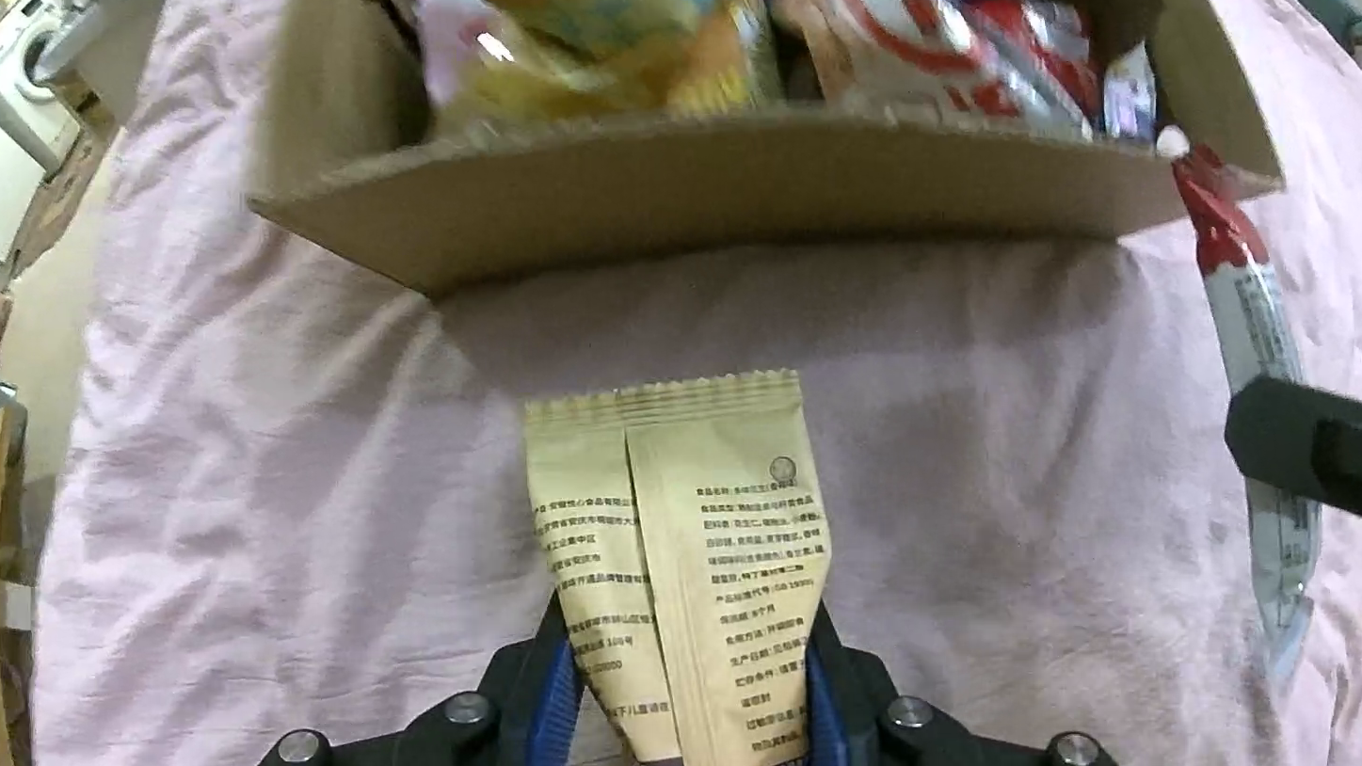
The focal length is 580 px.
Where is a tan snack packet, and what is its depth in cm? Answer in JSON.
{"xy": [680, 510], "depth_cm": 10.7}
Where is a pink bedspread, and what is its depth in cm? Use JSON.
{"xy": [293, 527], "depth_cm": 14.1}
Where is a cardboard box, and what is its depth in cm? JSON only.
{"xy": [350, 175], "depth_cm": 8.3}
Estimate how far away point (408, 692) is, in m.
0.133
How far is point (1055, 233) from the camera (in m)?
0.169
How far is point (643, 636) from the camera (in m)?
0.096
